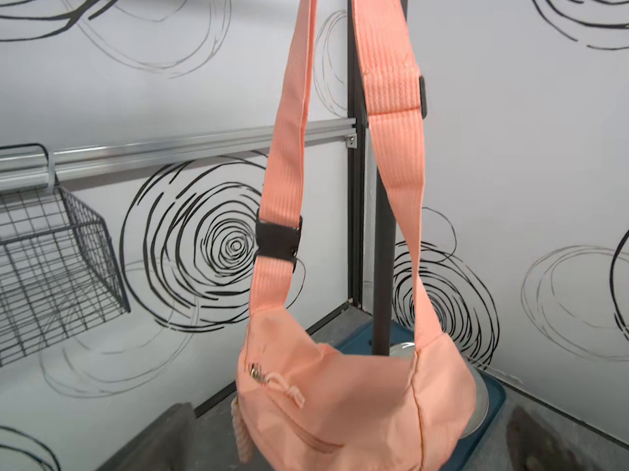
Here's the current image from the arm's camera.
Robot: what's my move to the pink bag at pixel <355, 454> in my own frame, on all axes? Roughly is fine. Reply in plain English.
In the tool frame, the pink bag at pixel <355, 454> is offset from the fingertips by 0 in to the right, 6 in down and 3 in forward.
Is the black slider buckle at pixel <277, 238> within a radius of 20 in around the gripper fingertips?
Yes
Tell me the sideways distance I'd have to cover to line up with the orange strap at pixel <390, 72>. Roughly is fine. Reply in plain English.
For the fingers to line up with the orange strap at pixel <390, 72>, the hand should shift 1 in to the right.
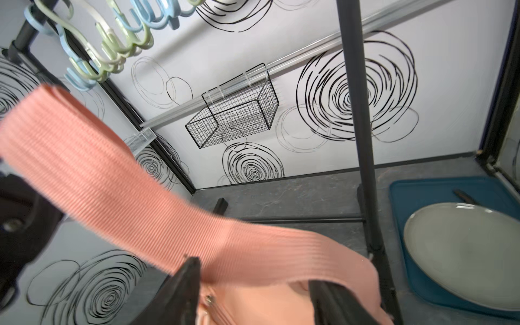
Robot: what's my move to the peach webbing strap at pixel <65, 151> in my own frame, on all axes? Roughly is fine. Reply in plain English.
In the tool frame, the peach webbing strap at pixel <65, 151> is offset from the fingertips by 4 in to the left, 2 in up and 1 in forward.
